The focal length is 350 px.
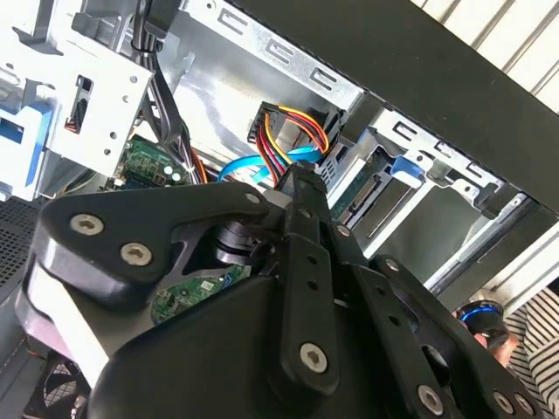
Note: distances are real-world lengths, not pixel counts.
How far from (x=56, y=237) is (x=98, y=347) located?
0.072 ft

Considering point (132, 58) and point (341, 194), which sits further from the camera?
point (341, 194)

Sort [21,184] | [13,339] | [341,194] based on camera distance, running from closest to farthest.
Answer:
[21,184], [341,194], [13,339]

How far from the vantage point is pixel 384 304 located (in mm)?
88

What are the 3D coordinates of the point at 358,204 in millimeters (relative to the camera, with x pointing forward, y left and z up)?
(203, -47, 2)

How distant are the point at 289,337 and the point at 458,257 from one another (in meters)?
0.176

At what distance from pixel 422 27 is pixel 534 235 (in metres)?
0.132

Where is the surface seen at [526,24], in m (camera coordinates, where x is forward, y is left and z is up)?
(0.300, -0.217, 0.161)

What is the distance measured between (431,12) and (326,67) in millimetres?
213

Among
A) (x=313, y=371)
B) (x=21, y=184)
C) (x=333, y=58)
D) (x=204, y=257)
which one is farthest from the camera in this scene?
(x=21, y=184)

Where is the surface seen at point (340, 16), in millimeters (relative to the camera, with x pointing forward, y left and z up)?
(136, -25, 76)

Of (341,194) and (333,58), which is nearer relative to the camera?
(333,58)

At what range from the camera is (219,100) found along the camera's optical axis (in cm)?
32.2

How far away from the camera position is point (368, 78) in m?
0.147

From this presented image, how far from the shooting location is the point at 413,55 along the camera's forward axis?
14.3cm

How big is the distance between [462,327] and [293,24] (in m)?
0.124

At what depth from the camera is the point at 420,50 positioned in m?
0.142

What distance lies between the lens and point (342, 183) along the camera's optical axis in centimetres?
20.2

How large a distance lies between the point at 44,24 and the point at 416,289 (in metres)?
0.181

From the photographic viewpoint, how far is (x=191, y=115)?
328 mm

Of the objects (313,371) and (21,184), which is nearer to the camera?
(313,371)

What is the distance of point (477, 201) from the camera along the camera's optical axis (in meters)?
0.193

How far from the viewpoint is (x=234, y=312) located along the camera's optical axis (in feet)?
0.240
